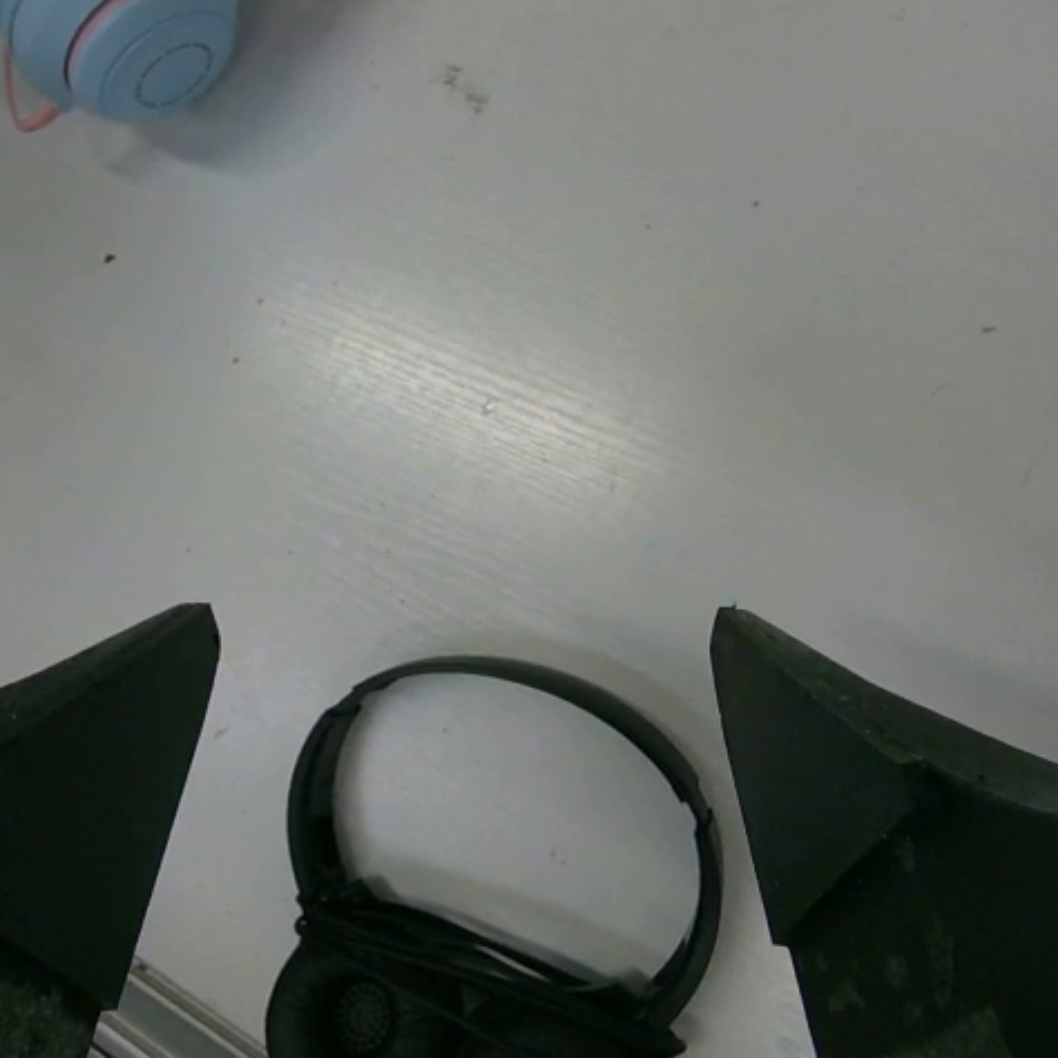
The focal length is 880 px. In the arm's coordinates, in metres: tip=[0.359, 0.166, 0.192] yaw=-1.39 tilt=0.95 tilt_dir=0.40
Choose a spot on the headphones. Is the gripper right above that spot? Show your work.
Headphones: pixel (387, 978)
Spot straight below the gripper: (623, 589)
Error right in the picture ≈ -0.077 m
Error up in the picture ≈ -0.134 m
Picture right, in the arm's axes = (cos(yaw), sin(yaw)) = (cos(-1.39), sin(-1.39)) = (0.180, -0.984)
Picture up, in the arm's axes = (-sin(yaw), cos(yaw)) = (0.984, 0.180)
Move = error right × picture right + error up × picture up = -0.077 × (0.180, -0.984) + (-0.134) × (0.984, 0.180) = (-0.146, 0.052) m
New position = tip + move = (0.359, 0.166) + (-0.146, 0.052) = (0.213, 0.218) m
Length of the move = √((-0.146)² + 0.052²) = 0.155 m
Lined up (within 0.02 m)? 0.155 ≥ 0.02, so no
